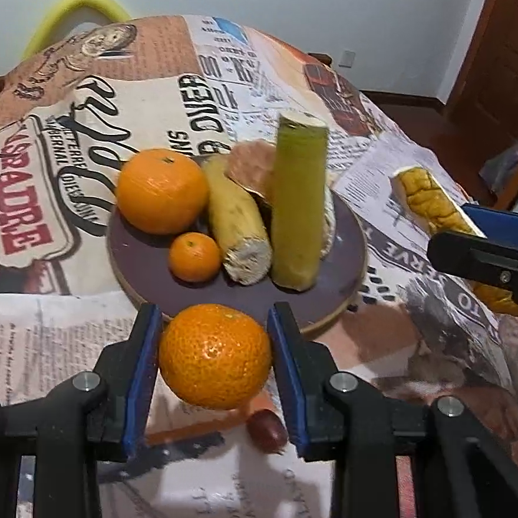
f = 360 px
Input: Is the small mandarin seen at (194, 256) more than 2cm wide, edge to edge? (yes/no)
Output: Yes.
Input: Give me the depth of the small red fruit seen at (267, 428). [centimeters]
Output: I'd say 16.7cm.
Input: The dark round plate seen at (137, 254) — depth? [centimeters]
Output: Estimated at 25.1cm.
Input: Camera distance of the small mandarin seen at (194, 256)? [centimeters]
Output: Roughly 23.1cm from the viewpoint.
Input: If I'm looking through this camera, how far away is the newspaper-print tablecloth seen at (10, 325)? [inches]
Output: Close to 7.7in.
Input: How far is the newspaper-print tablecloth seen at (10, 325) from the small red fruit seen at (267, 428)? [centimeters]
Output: The distance is about 16.5cm.
